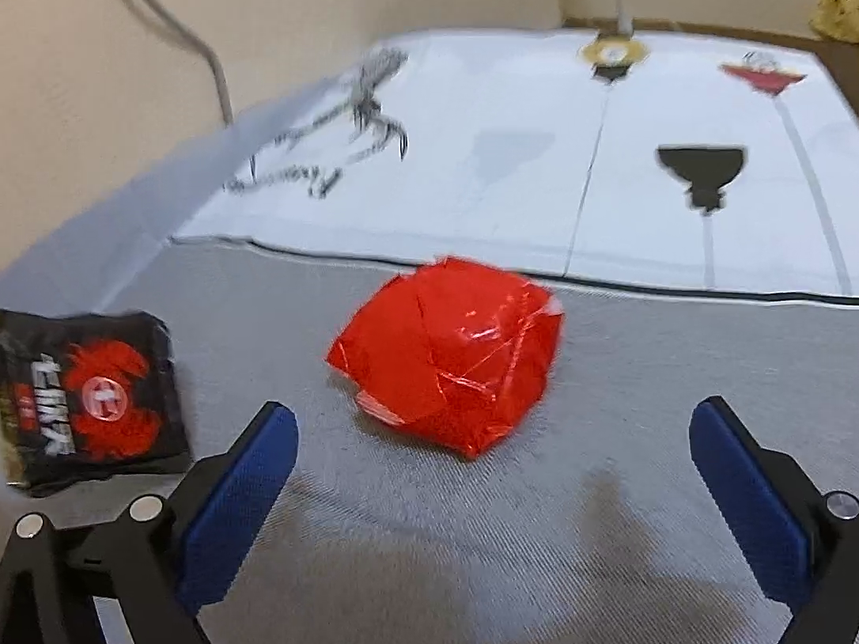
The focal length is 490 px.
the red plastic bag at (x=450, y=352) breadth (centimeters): 7.6
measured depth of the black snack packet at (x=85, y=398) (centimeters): 13.7
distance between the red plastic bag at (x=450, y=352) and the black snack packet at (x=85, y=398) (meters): 0.150
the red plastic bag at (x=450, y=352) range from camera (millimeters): 166
